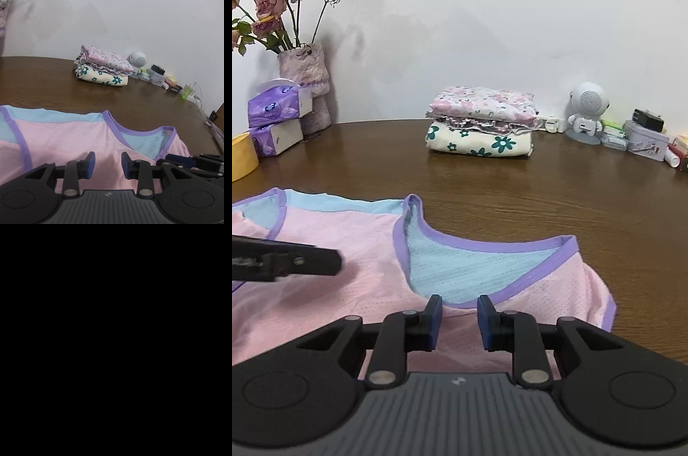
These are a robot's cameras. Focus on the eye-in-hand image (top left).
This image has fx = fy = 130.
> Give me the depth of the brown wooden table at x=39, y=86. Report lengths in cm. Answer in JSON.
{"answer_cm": 27.8}
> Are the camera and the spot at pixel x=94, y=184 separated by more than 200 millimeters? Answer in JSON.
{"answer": false}
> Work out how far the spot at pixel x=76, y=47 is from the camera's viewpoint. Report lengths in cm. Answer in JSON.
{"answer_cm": 50.1}
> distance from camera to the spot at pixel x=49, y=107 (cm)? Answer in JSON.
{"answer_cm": 23.1}
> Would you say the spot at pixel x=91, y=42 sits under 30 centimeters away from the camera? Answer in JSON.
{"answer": false}
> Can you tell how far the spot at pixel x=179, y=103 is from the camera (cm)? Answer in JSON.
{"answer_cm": 59.8}
